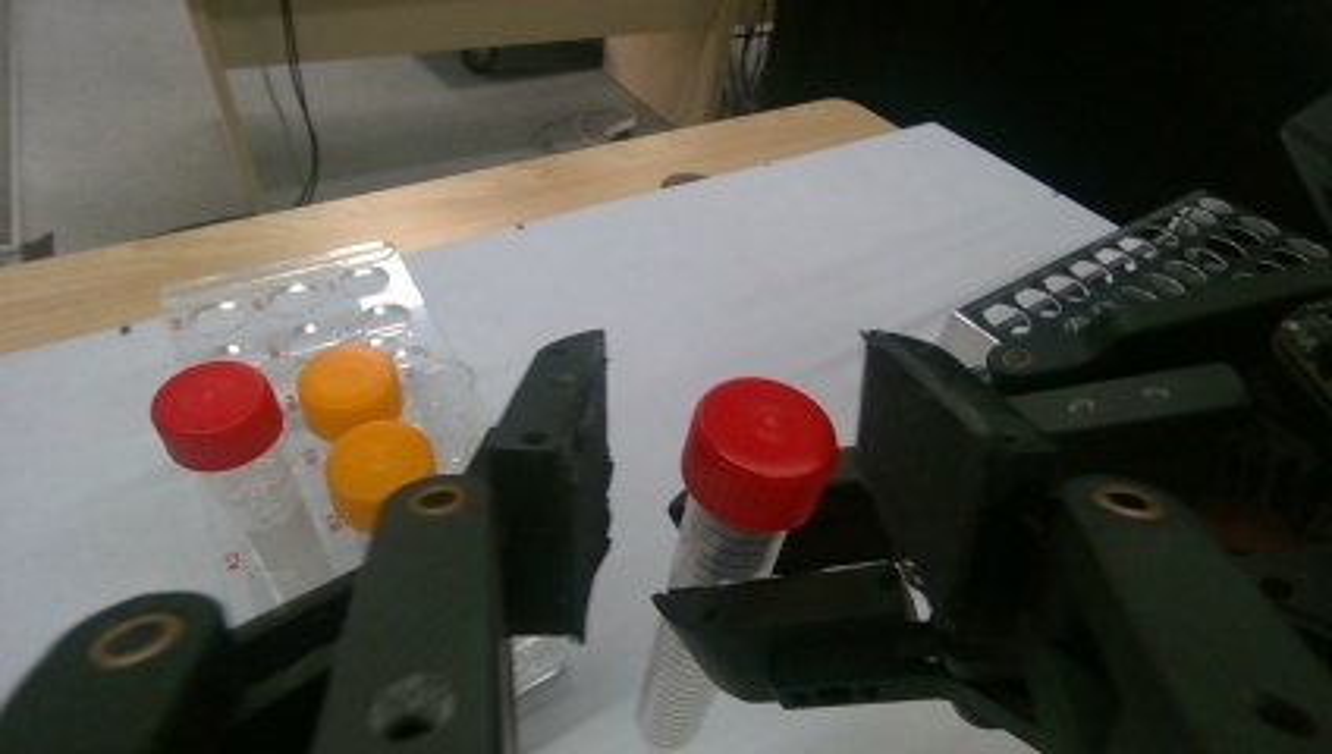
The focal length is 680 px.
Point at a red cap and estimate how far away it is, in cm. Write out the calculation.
Location: (761, 447)
Endpoints: (734, 526), (782, 383)
Size in pixels = √((782 − 734)² + (526 − 383)²) = 151 px
Physical size ≈ 2.2 cm
Distance = focal length × physical size ÷ size in pixels = 680 × 2.2 ÷ 151 = 9.9 cm
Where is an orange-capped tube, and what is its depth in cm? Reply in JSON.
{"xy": [350, 387], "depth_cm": 14.6}
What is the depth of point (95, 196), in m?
1.507
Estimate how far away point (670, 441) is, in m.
0.305
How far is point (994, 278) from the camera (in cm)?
43.2
